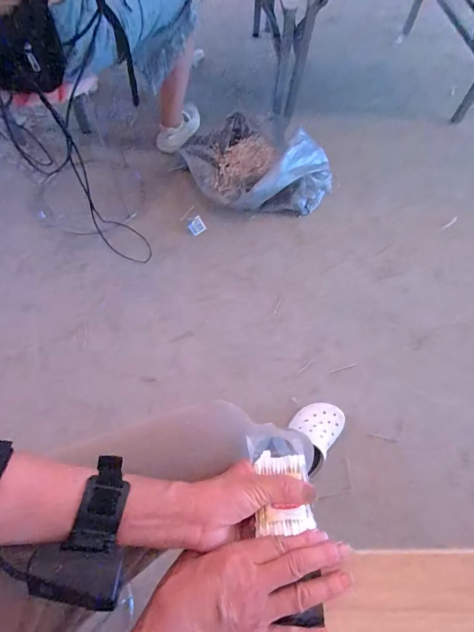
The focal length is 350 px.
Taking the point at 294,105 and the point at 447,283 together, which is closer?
the point at 447,283

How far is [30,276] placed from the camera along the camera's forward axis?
1.092m

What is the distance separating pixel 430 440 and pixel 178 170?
1140 mm

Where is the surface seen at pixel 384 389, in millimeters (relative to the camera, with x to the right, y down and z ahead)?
(400, 200, 948)

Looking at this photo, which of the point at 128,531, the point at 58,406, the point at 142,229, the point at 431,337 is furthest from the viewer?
the point at 142,229

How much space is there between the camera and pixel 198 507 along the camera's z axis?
12.49 inches

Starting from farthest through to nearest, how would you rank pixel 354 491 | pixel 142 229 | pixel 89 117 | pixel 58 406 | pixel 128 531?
pixel 89 117 > pixel 142 229 > pixel 58 406 > pixel 354 491 > pixel 128 531

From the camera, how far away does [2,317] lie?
1.013 metres

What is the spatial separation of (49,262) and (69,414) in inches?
19.87

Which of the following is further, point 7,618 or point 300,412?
point 300,412

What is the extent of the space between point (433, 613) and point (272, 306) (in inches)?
30.36

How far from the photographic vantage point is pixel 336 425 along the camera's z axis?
0.835 meters

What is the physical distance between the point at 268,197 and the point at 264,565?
1019 millimetres

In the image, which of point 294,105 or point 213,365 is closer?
point 213,365

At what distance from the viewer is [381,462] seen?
849 millimetres

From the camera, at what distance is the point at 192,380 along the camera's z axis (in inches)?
37.11

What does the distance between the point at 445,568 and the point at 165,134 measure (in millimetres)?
1419

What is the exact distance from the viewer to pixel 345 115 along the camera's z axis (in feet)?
4.690

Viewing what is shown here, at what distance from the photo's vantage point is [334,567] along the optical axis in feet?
1.067

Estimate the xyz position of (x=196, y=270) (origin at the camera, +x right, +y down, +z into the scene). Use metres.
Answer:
(-0.126, -0.141, 1.093)

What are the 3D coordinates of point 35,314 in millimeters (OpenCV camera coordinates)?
(-590, -4, 1026)

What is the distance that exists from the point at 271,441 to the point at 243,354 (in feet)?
1.898

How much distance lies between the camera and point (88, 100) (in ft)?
3.916
